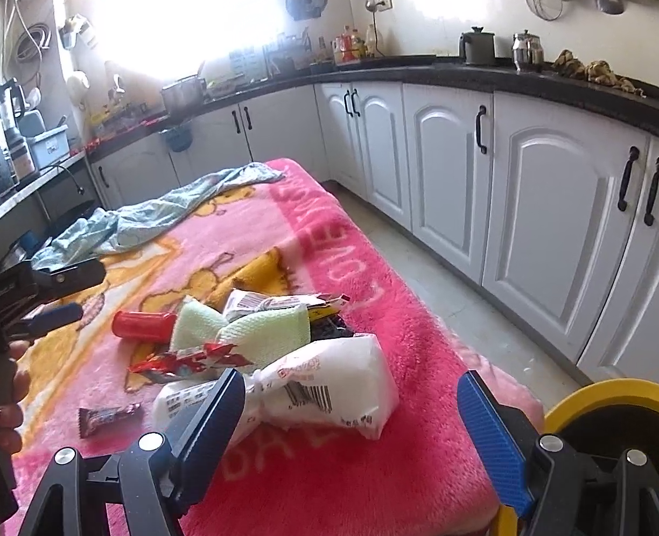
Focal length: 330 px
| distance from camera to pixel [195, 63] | 169.8cm |
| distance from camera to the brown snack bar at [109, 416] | 22.8cm |
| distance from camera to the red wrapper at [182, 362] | 22.1cm |
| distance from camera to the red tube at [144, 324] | 31.2cm |
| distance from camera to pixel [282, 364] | 18.9cm |
